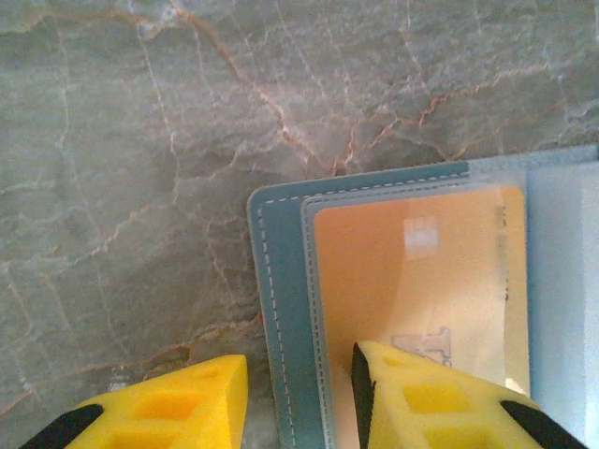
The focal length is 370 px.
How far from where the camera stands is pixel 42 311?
0.277 ft

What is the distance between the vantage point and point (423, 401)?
0.228ft

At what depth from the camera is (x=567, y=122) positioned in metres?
0.10

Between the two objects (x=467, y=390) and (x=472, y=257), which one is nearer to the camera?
(x=467, y=390)

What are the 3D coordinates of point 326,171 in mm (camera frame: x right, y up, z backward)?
(8, 14, -93)

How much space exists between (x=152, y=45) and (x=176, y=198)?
0.04m

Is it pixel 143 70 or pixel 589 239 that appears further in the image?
pixel 589 239

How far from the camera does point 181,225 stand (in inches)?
3.47

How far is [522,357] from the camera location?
0.342 ft

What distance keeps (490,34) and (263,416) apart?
0.12 meters

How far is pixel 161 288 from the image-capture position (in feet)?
0.29

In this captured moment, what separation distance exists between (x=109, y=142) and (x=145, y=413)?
0.188 ft

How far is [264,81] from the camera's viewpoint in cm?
8.7

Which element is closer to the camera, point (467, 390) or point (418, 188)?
point (467, 390)

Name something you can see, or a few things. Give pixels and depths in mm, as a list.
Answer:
- peach-orange credit card (411, 281): 95 mm

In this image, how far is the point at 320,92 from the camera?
90mm

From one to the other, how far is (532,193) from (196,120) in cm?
9.2

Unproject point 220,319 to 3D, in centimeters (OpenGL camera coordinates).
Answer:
(-1.9, -2.4, -9.3)
